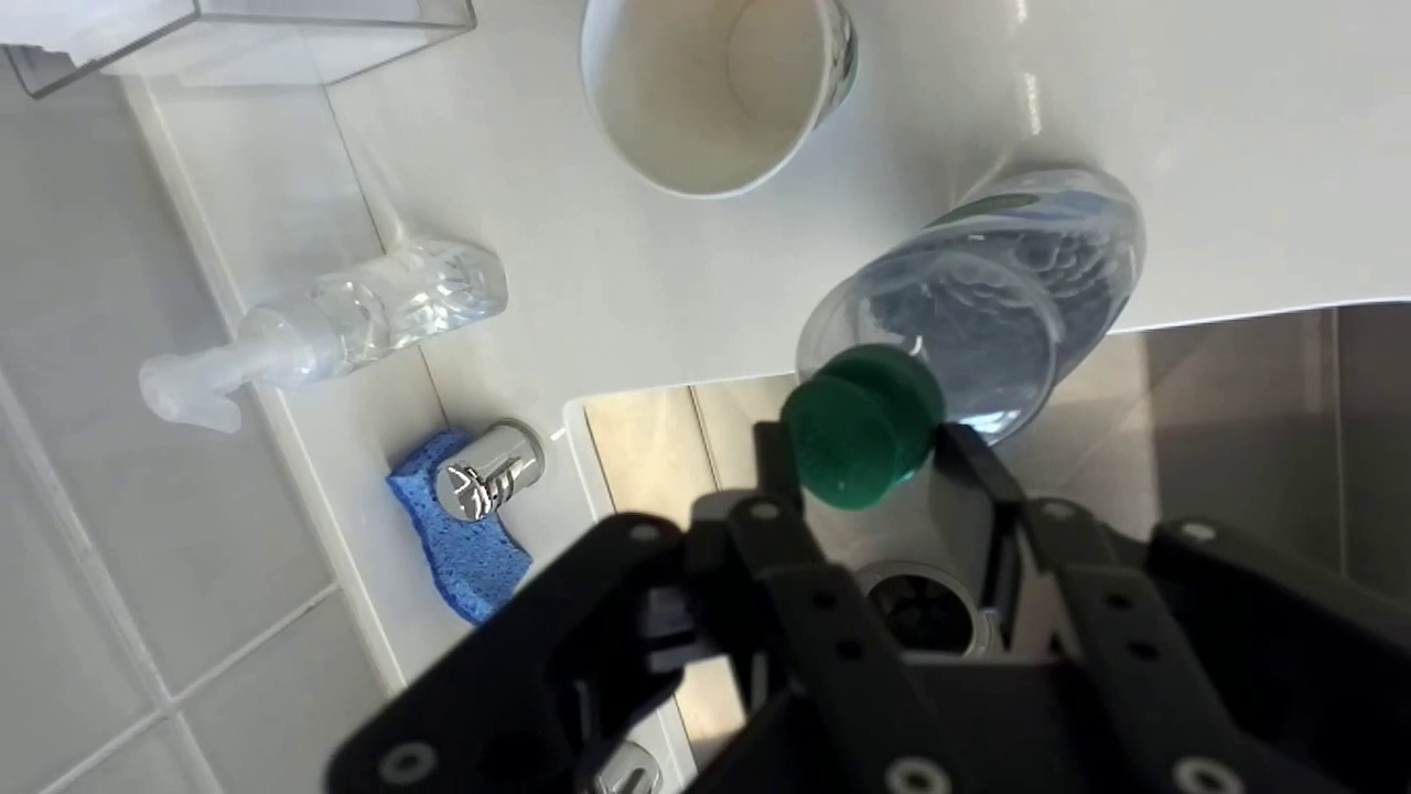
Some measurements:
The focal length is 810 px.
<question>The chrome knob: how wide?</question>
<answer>0.041 metres</answer>
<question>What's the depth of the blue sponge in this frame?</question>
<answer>0.502 metres</answer>
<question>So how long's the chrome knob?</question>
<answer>0.071 metres</answer>
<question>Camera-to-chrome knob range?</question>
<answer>0.474 metres</answer>
